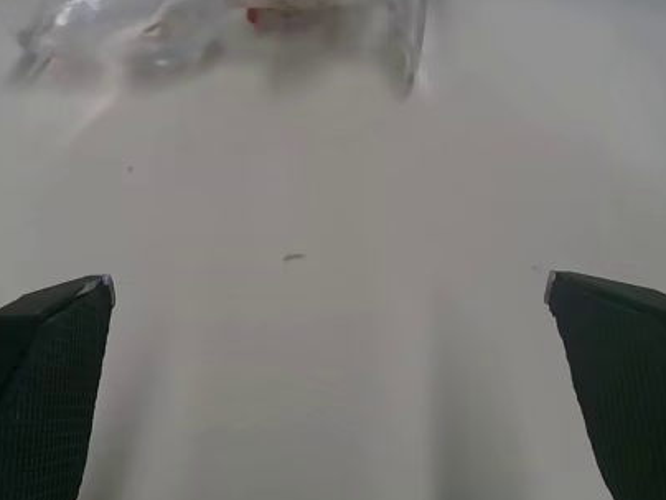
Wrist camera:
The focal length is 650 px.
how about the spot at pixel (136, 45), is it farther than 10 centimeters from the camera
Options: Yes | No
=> Yes
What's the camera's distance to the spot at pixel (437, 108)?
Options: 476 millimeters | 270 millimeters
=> 270 millimeters
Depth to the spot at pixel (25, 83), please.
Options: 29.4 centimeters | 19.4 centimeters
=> 29.4 centimeters
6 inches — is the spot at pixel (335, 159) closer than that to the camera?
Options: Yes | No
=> No
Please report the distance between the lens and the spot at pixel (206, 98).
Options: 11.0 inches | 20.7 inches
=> 11.0 inches
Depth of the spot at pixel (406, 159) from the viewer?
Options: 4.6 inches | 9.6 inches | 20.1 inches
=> 9.6 inches
